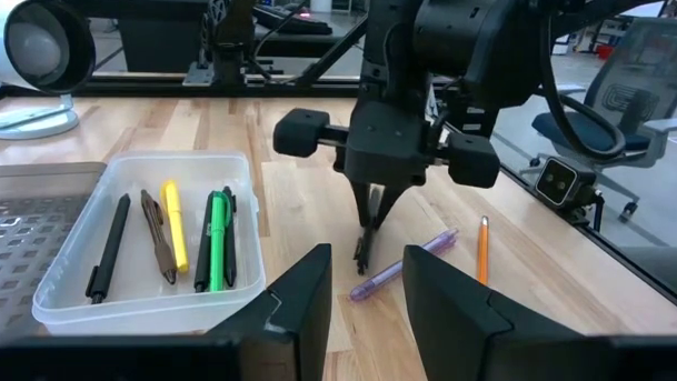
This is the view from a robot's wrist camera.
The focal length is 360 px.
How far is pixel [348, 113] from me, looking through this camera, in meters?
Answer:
0.658 m.
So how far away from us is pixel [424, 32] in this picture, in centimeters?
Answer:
21.4 cm.
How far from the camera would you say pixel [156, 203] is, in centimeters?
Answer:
35.0 cm.
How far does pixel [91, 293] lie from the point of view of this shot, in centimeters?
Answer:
24.8 cm.
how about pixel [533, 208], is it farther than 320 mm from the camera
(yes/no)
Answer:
Yes.
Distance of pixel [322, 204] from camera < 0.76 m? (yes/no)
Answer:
Yes.
